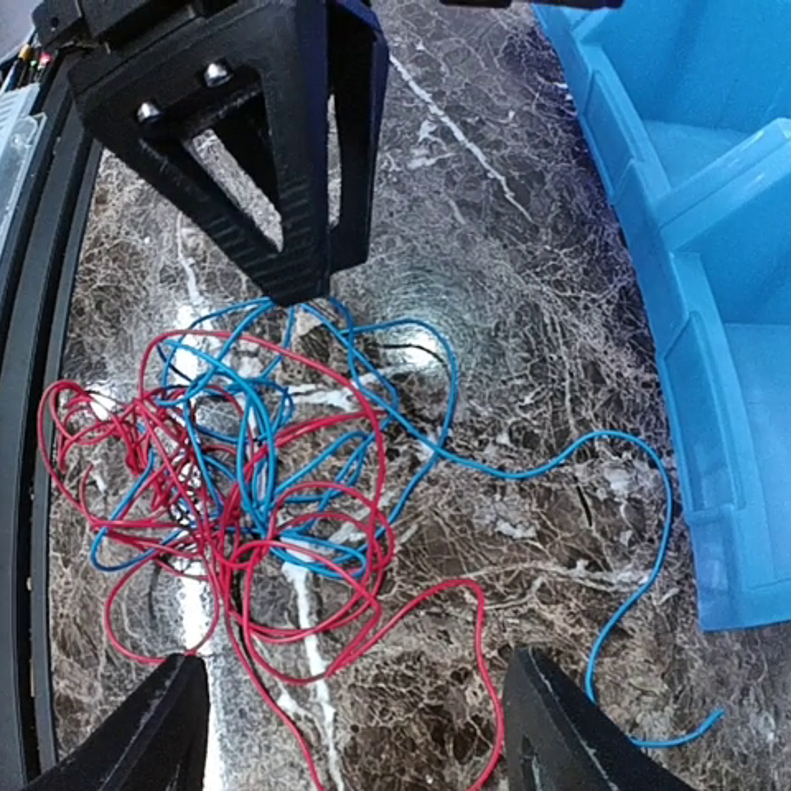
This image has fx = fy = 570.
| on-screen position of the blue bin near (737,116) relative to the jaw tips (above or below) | Above. |
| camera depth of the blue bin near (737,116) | 27.8 cm. |
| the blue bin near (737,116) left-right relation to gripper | Right. |
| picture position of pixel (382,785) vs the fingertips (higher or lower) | Lower. |
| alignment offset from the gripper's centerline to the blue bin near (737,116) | Right 24.9 cm, up 13.2 cm. |
